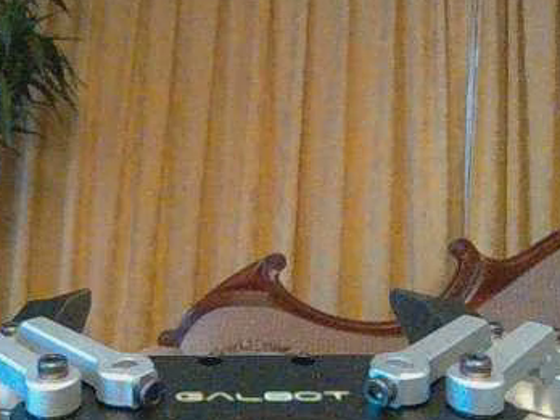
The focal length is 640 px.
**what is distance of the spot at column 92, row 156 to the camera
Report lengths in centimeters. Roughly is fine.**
Roughly 250 centimeters from the viewpoint.

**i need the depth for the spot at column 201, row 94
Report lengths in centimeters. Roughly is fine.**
Estimated at 250 centimeters.

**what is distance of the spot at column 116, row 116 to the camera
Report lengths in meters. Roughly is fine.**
Roughly 2.50 meters from the viewpoint.

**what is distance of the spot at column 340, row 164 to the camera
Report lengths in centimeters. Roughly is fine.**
It's 249 centimeters away.

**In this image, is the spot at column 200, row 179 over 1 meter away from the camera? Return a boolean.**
true

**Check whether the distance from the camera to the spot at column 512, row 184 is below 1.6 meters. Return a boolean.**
false

